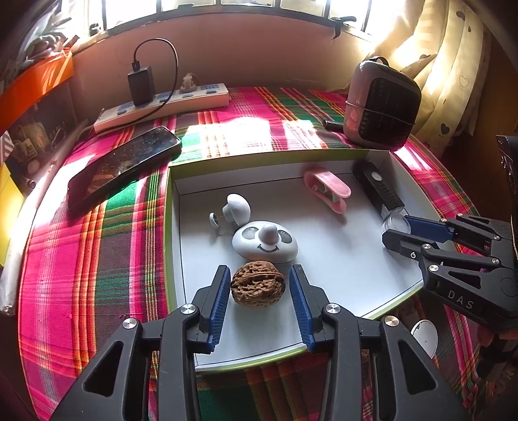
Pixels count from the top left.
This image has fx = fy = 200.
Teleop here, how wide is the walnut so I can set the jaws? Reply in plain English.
In reality, the walnut is 0.031 meters wide.

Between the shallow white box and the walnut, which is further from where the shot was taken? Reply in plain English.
Ranking the walnut and the shallow white box by depth, the farther comes out as the shallow white box.

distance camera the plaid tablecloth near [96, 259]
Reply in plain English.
Seen from the camera, the plaid tablecloth lies at a depth of 0.131 meters.

